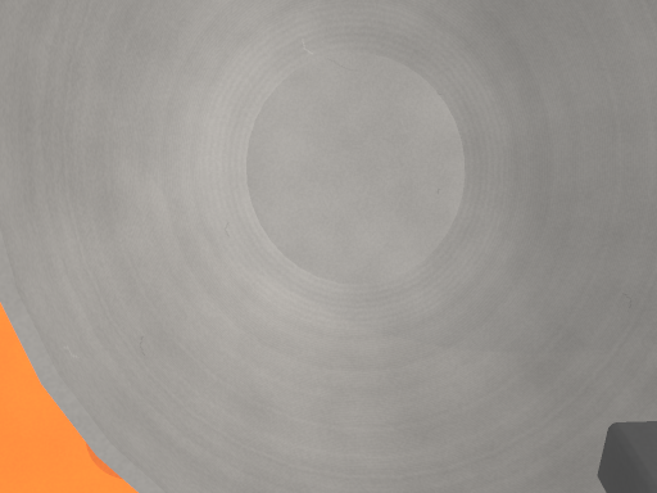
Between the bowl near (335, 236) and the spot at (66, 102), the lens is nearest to the spot at (66, 102).
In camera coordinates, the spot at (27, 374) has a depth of 163 millimetres.
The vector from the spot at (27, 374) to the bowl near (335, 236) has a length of 96 millimetres.
